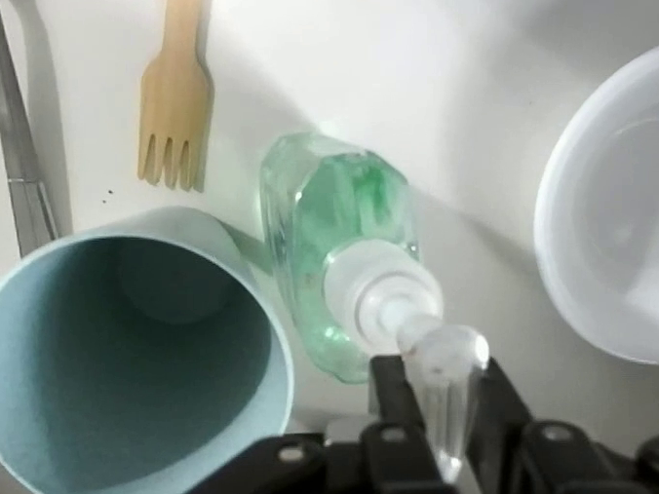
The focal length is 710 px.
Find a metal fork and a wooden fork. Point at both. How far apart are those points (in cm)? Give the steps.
Metal fork: at (31, 207), depth ≈ 30.1 cm
Wooden fork: at (170, 135), depth ≈ 29.6 cm
Difference across the image ≈ 6.6 cm
Depth difference = 30.1 − 29.6 = 0.5 cm
Straight-line distance = √(difference across the image² + depth difference²) = √(6.6² + 0.5²) = 6.6 cm
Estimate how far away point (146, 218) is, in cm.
24.1
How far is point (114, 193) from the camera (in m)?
0.305
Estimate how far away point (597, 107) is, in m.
0.277
